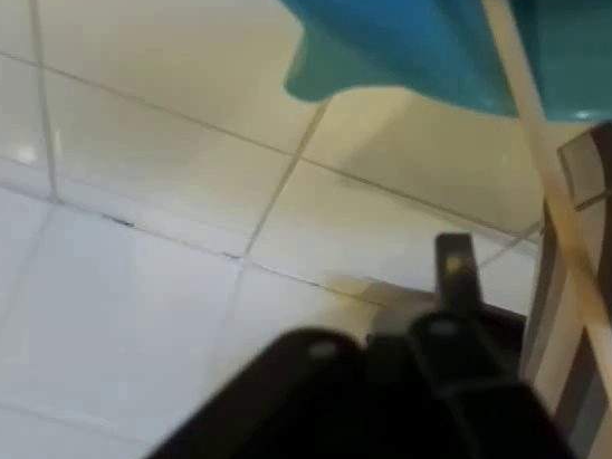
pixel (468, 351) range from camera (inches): 4.7
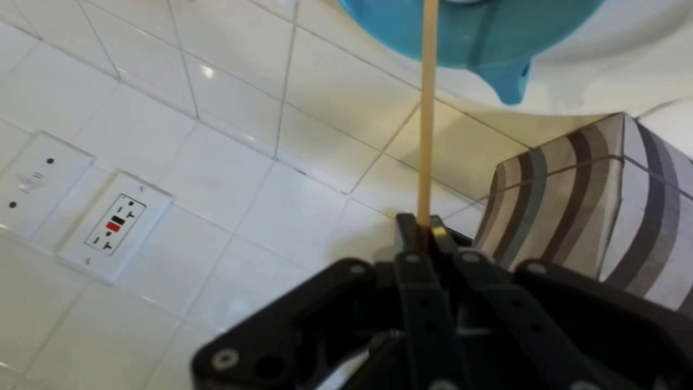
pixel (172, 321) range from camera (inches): 17.3
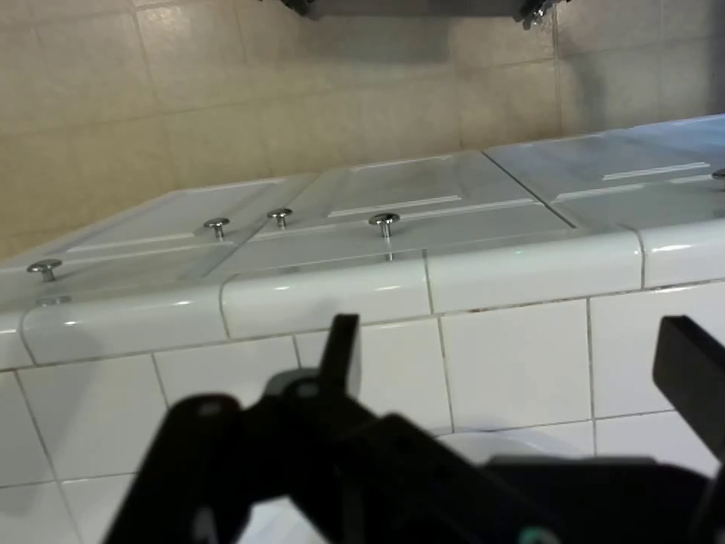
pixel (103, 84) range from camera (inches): 47.3
